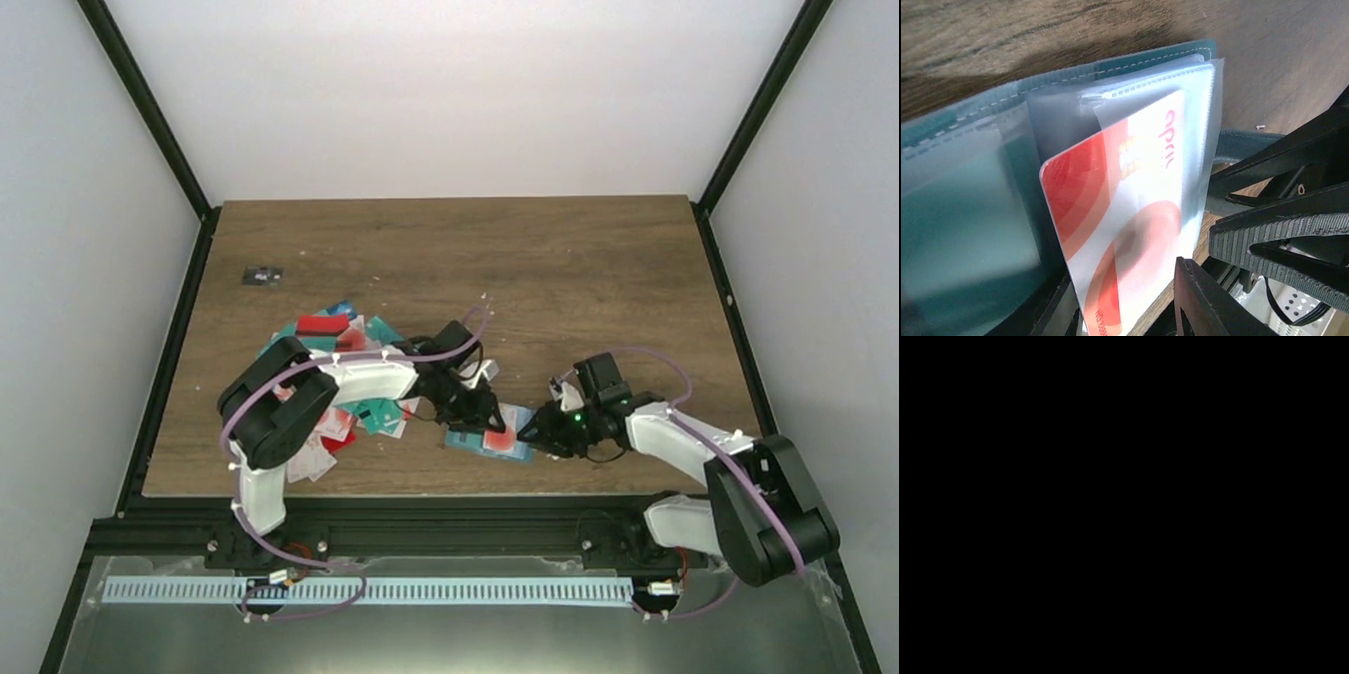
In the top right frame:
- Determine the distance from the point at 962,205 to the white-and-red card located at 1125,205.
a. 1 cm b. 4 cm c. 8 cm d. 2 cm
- b
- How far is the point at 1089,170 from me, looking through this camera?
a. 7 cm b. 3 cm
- a
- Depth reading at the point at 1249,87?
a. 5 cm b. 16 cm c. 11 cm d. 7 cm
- b
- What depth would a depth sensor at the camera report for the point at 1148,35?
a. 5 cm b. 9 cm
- b
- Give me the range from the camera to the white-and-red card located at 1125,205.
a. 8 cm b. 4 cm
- a
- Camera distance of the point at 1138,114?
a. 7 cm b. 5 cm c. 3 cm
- a
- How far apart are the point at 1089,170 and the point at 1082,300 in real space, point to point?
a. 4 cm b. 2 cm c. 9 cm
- a
